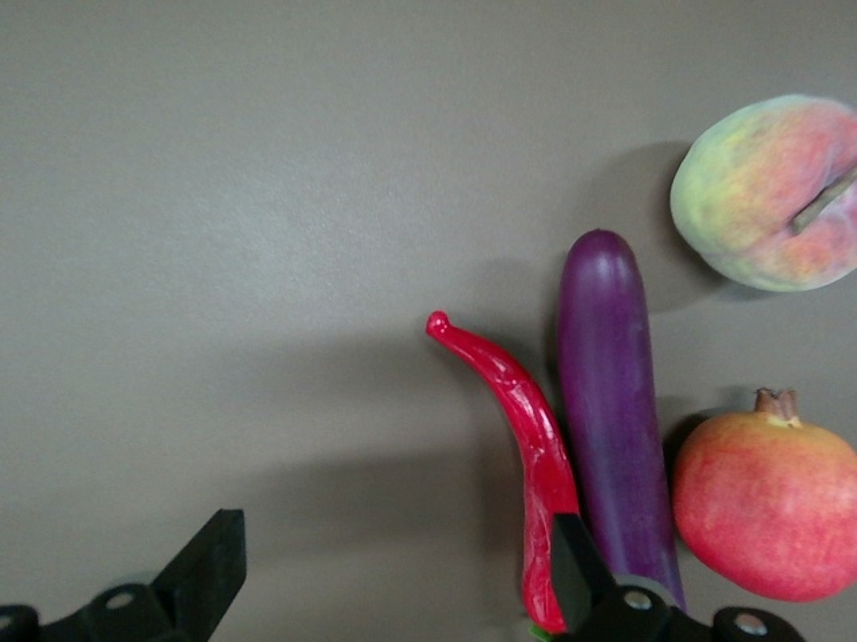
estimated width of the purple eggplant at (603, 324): 39 millimetres
